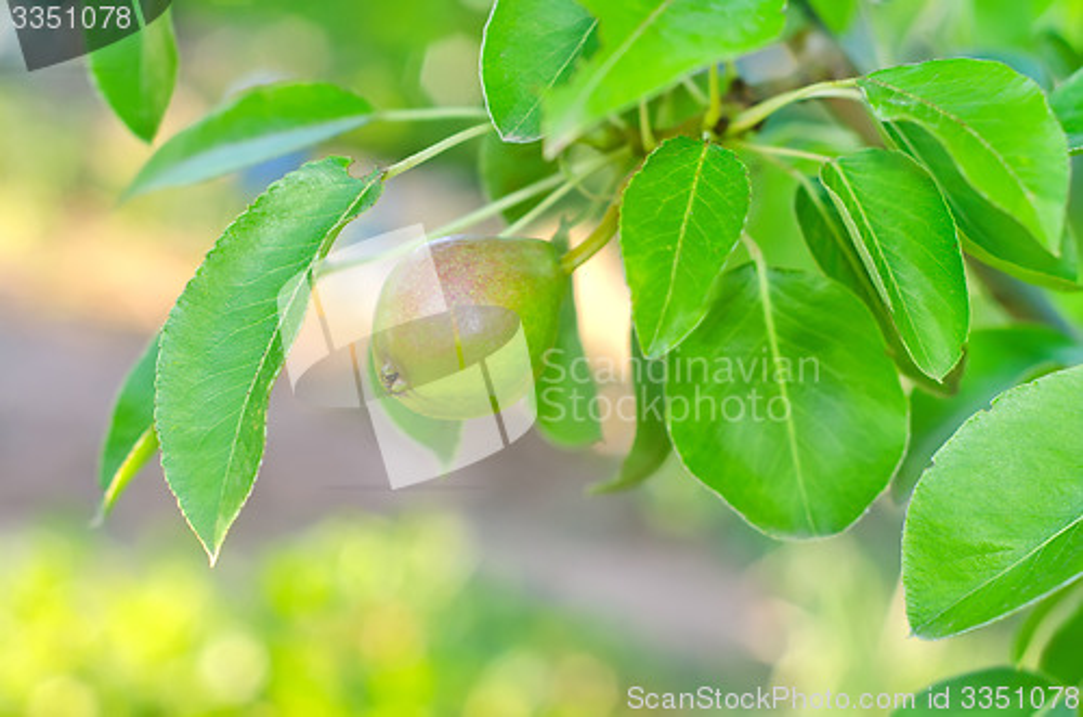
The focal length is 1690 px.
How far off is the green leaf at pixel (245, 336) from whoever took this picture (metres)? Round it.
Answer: 0.25
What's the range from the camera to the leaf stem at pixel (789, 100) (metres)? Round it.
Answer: 0.28
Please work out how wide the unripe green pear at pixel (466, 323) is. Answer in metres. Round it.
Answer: 0.03
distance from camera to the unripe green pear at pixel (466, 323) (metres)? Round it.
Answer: 0.28
